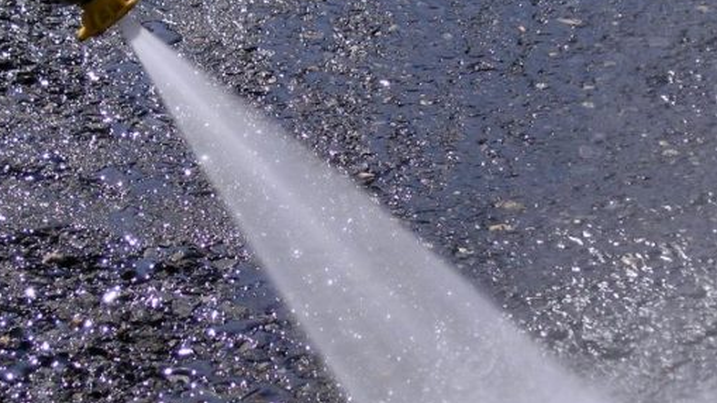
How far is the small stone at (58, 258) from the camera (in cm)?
278.9
